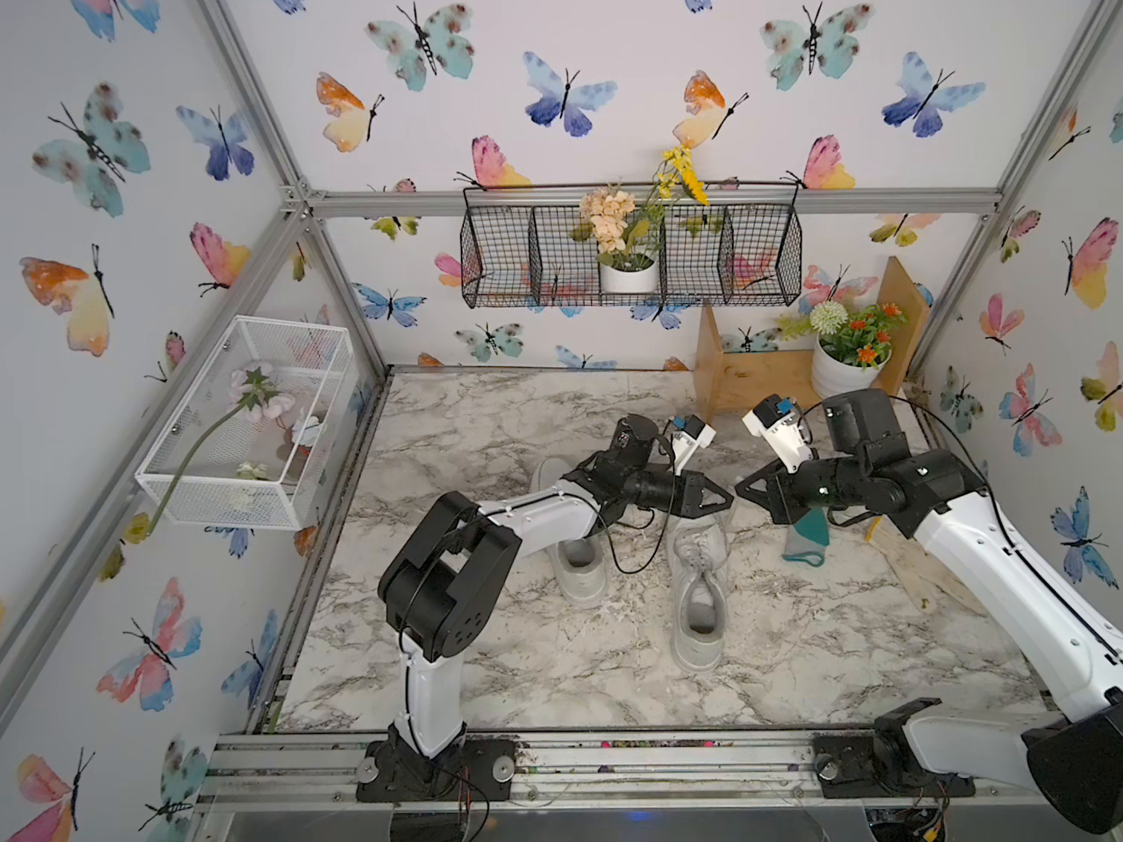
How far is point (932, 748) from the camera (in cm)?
62.9
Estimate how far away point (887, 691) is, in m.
0.824
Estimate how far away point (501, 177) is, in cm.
95.1
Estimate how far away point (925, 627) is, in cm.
87.9
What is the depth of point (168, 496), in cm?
56.5
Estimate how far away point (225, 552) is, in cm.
81.6
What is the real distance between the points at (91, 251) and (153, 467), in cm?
25.8
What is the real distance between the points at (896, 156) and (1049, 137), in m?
0.215
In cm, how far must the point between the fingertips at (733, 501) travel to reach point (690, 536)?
10.6
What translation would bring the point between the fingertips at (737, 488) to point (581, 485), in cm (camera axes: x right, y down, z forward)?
-20.7, -1.0, -4.8
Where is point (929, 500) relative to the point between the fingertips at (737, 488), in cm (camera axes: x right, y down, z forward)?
12.3, -1.8, -24.6
